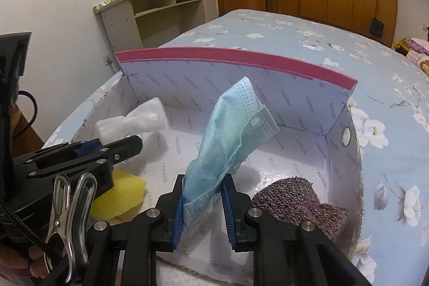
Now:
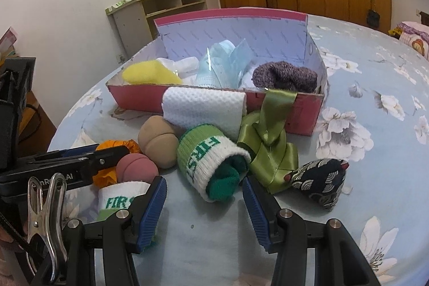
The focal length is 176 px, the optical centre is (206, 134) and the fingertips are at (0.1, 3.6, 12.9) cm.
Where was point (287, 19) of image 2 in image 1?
[323, 82]
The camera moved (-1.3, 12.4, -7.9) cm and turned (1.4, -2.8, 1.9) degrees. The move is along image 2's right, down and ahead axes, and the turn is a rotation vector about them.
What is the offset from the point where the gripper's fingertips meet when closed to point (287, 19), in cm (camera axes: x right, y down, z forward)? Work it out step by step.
Match in image 1: (323, 82)
Lens distortion: too large to triangulate
Estimated depth ≈ 20.0 cm
Right of the camera ≈ 12.1 cm
Down from the camera ≈ -17.1 cm
From the fingertips = (right, down, depth) - fingertips = (12.1, -17.1, 20.0) - (0.1, 3.6, 12.9) = (12.0, -20.7, 7.1) cm
Between the fingers? no
